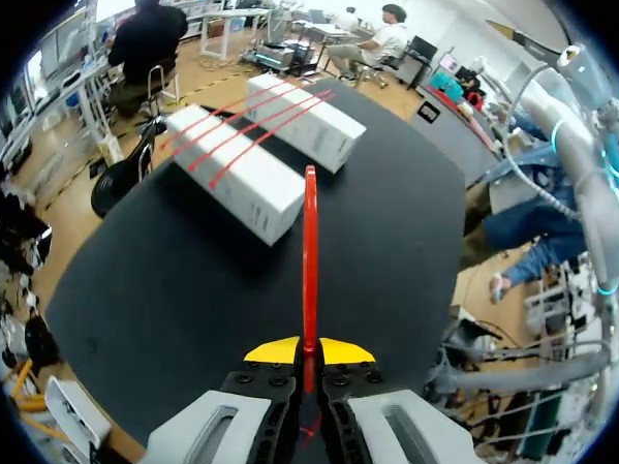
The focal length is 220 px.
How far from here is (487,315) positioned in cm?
152.3

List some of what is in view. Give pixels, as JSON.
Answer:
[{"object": "red tape", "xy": [310, 248]}]

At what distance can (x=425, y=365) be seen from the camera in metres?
0.33

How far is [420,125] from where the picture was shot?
59.55 inches

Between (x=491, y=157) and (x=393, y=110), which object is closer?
(x=491, y=157)

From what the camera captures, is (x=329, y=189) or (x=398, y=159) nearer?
(x=329, y=189)

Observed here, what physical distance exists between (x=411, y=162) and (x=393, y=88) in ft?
12.02

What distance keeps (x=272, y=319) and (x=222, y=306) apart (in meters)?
0.08

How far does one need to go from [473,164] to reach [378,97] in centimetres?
187.5

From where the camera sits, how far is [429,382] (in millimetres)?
824

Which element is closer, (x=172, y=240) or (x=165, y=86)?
(x=172, y=240)

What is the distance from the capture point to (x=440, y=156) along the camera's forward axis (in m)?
0.71

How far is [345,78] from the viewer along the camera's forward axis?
2012mm

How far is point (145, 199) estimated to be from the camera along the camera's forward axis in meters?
0.32

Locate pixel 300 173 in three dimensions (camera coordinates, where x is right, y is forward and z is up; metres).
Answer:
(-0.019, 0.444, 0.123)

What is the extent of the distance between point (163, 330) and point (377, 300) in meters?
0.36

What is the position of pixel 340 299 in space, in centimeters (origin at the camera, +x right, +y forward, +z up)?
(5.1, 34.7, -11.0)

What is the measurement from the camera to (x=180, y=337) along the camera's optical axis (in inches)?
9.70
